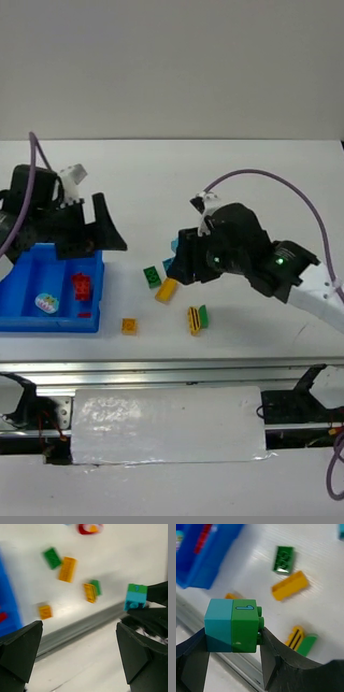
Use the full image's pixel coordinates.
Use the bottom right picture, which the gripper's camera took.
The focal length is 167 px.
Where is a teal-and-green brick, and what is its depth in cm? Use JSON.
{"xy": [233, 623], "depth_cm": 11.7}
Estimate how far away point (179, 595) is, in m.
0.461
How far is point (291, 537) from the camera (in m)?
0.321
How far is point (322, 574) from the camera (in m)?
0.299
